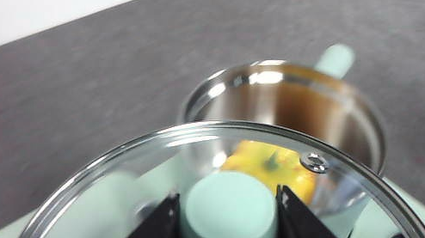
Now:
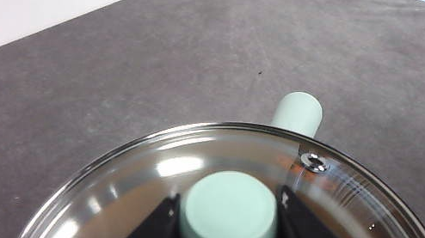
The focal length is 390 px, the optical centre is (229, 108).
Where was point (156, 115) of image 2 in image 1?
[230, 63]
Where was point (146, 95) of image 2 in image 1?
[223, 49]
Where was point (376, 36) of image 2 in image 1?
[412, 19]
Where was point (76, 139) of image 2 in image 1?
[175, 74]
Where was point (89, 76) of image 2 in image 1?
[181, 32]
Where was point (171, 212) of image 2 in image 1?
on the gripper
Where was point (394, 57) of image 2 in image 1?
[424, 37]
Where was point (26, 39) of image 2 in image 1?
[133, 2]
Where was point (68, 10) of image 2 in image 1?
out of view
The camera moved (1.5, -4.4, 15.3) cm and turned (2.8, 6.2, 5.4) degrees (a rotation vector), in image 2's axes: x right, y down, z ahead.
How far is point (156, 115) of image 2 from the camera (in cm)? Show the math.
Match in image 1: (230, 63)
Lens distortion: small
Without the rotation = (230, 63) rotated by (-2.8, -6.2, -5.4) degrees = (184, 84)
Parallax in y = 84 - 115 = -31 px
Pixels from centre = 84 - 108 = -24 px
Depth = (focal length * move down - pixels from centre * move ahead) / parallax = (390 * (-4.4) - (-24) * 15.3) / (-31) = (-1716 - (-367.2)) / (-31) = -1348.8 / (-31) = 43.5 cm
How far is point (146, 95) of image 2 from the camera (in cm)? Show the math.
Match in image 1: (223, 49)
Lens distortion: small
Without the rotation = (223, 49) rotated by (-2.8, -6.2, -5.4) degrees = (176, 71)
Parallax in x = 176 - 146 = 30 px
Pixels from centre = 176 - 229 = -53 px
Depth = (focal length * move right - pixels from centre * move ahead) / parallax = (390 * 1.5 - (-53) * 15.3) / 30 = (585 - (-810.9)) / 30 = 1395.9 / 30 = 46.5 cm
